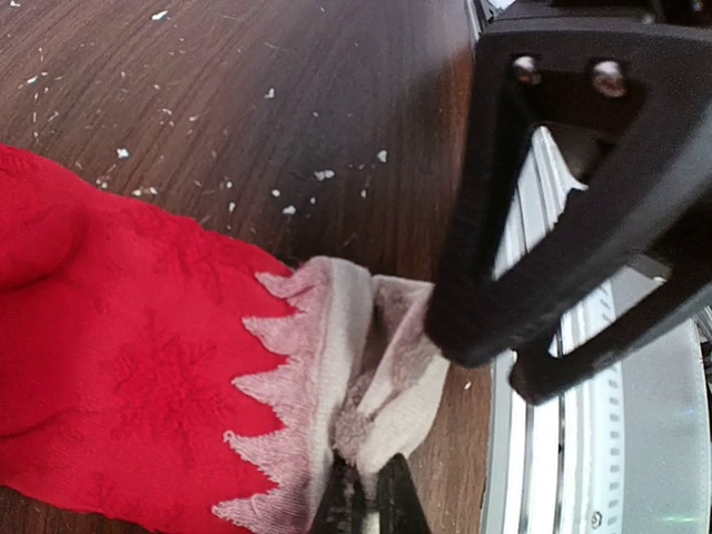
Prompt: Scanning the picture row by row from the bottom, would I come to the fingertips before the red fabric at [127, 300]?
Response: Yes.

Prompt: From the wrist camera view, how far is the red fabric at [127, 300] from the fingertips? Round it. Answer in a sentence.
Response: Distance is 8 cm.

